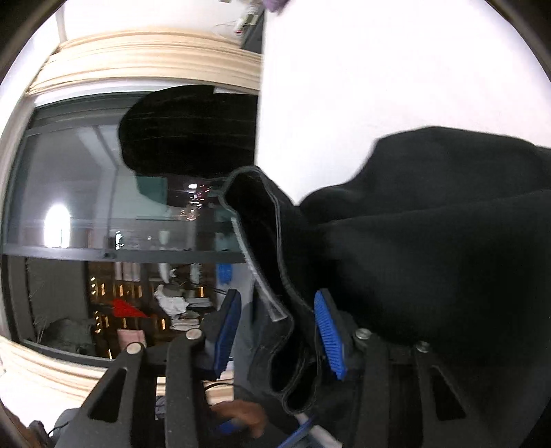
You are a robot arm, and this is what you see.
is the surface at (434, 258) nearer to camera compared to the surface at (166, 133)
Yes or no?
yes
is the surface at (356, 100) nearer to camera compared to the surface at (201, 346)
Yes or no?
no
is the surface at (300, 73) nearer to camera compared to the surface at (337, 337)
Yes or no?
no
